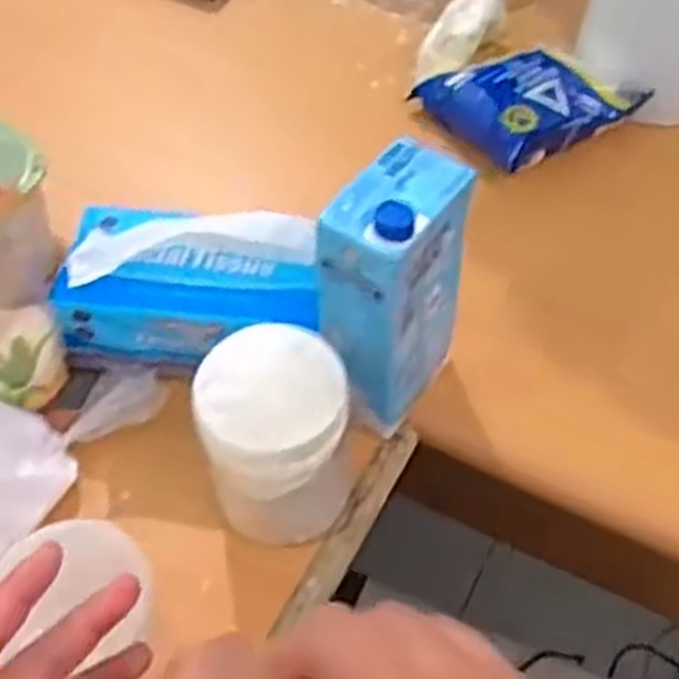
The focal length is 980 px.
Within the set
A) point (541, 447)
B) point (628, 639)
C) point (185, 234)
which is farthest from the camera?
point (628, 639)

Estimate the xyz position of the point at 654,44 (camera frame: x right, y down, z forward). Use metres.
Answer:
(0.282, -0.265, 0.853)

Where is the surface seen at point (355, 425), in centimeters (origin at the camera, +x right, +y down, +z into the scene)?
(1.1, 5.9, 68.1)

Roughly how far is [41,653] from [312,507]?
12.10 inches

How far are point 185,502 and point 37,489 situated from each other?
0.097m

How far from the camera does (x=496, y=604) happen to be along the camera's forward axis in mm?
1384

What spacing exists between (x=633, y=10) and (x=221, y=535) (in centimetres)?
56.8

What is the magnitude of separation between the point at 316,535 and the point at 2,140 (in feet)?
1.172

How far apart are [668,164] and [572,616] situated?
0.704 metres

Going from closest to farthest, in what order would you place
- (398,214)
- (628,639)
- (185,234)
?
(398,214) < (185,234) < (628,639)

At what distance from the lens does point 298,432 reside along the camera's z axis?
1.871ft

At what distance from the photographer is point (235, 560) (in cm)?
66.0

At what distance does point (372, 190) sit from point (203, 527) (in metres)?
0.258

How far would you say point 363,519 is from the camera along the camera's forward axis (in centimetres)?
68.3

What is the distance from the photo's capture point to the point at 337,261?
1.919 feet

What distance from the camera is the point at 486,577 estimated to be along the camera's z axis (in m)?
1.387

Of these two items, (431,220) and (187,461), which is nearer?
(431,220)

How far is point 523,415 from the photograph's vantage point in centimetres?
75.3

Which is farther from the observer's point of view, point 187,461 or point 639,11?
point 639,11

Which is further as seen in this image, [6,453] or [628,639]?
[628,639]

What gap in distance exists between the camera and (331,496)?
2.202ft

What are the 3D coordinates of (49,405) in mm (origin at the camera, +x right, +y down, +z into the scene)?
(-205, 47, 714)

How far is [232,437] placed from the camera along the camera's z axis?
0.563 meters
